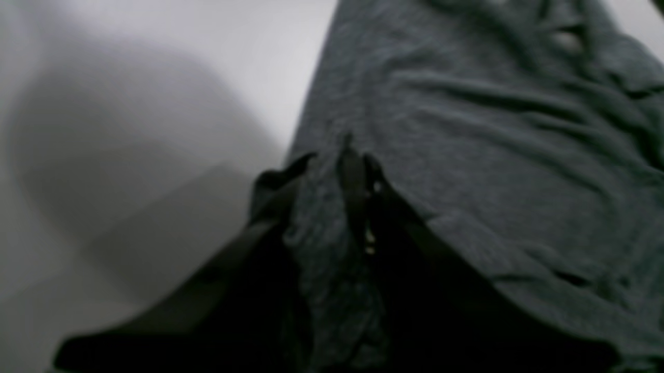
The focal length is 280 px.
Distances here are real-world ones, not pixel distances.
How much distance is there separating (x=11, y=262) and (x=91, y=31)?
115mm

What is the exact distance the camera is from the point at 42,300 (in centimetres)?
12.2

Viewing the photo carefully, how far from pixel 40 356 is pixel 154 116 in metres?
0.119

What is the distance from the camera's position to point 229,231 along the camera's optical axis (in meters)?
0.147

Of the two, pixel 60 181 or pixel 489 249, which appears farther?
pixel 489 249

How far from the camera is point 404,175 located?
0.178 m

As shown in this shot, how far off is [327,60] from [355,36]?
26mm

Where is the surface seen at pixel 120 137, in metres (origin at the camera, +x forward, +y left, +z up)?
(0.137, 0.107, 0.026)

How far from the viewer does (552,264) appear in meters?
0.198

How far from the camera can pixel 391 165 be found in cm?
17.5

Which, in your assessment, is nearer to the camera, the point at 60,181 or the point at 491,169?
the point at 60,181

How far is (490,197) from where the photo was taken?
0.196m

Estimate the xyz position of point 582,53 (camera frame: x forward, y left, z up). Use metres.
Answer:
(0.228, -0.201, 0.112)

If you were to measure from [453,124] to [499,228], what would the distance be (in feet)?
0.259

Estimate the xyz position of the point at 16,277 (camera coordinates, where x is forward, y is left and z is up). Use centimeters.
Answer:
(12.1, 14.1, -3.9)

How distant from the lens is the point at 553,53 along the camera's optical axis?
8.52 inches

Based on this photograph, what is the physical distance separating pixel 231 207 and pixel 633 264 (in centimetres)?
31.5

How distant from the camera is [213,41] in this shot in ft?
0.506

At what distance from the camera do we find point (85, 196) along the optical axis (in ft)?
0.430

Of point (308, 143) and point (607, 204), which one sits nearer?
point (308, 143)

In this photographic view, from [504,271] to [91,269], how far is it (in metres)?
0.230
